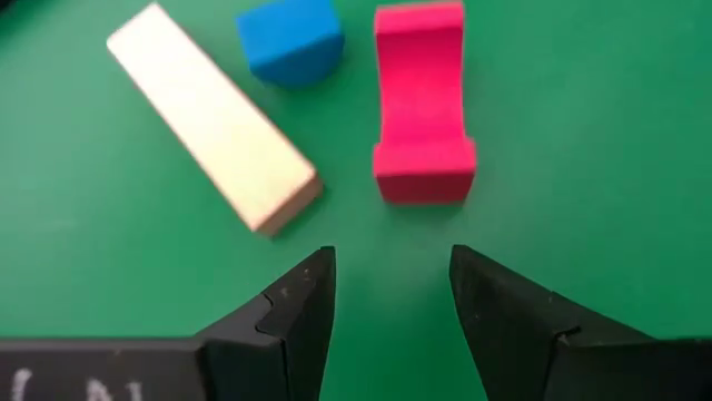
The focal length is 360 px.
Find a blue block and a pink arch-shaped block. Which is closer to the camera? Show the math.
Blue block: pixel (292, 40), depth ≈ 14.1 cm
Pink arch-shaped block: pixel (421, 111), depth ≈ 12.0 cm
Comparison: 12.0 < 14.1
Answer: pink arch-shaped block
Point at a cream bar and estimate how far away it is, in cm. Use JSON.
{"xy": [211, 117], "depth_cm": 14.3}
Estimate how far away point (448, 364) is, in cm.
11.7
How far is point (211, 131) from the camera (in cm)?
14.1
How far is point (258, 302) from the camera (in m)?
0.07
